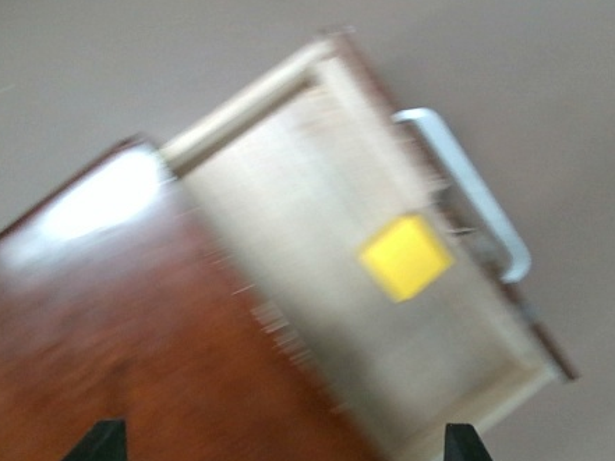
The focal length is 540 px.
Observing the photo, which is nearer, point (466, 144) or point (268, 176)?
point (268, 176)

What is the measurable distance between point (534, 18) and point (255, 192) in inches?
14.50

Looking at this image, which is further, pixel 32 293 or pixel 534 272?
pixel 534 272

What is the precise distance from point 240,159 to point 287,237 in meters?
0.075

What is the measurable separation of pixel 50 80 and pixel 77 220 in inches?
10.47

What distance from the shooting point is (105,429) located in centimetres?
14.3

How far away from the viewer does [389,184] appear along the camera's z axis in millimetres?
456

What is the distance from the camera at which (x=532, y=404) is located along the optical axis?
0.599 m

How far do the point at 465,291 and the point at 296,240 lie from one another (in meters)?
0.150

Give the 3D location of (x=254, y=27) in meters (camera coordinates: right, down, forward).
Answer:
(-0.054, -0.209, 0.555)

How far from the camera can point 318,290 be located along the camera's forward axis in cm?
45.9

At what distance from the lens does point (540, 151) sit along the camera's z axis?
1.906ft

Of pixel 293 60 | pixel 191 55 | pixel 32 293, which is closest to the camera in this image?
pixel 32 293

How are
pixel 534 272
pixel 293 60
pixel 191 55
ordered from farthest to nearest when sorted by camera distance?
pixel 534 272 > pixel 191 55 > pixel 293 60

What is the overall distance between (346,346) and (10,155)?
15.20 inches

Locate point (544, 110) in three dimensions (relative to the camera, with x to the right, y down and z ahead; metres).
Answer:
(0.257, -0.130, 0.578)

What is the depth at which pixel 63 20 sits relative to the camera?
21.39 inches

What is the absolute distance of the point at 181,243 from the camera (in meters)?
0.357

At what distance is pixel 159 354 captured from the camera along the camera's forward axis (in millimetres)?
361

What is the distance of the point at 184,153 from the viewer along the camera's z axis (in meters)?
0.394

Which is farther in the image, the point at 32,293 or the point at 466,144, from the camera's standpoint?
the point at 466,144

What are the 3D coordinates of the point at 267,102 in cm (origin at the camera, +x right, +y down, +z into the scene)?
(-3.1, -9.8, 41.6)

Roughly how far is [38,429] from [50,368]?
0.139 feet
